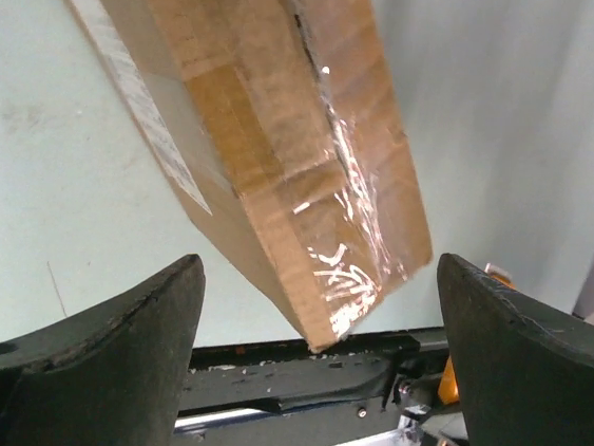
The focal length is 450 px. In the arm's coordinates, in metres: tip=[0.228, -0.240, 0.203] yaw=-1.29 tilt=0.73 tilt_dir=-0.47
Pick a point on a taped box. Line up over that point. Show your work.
Taped box: pixel (236, 40)
Spot straight below the gripper: (289, 240)
Gap right in the image ~ -0.016 m
Gap up in the image ~ 0.069 m
Image right, in the arm's axes = (cos(yaw), sin(yaw)) = (cos(-1.29), sin(-1.29)) = (0.277, -0.961)
Image up, in the arm's axes = (-sin(yaw), cos(yaw)) = (0.961, 0.277)
Move = gap right * image right + gap up * image up = -0.016 * (0.277, -0.961) + 0.069 * (0.961, 0.277) = (0.062, 0.034) m
Target = tip + move = (0.228, -0.240) + (0.062, 0.034) = (0.290, -0.206) m
Length of the move = sqrt(0.062**2 + 0.034**2) = 0.071 m
Lined up to begin with (within 0.02 m)? 0.071 >= 0.02, so no
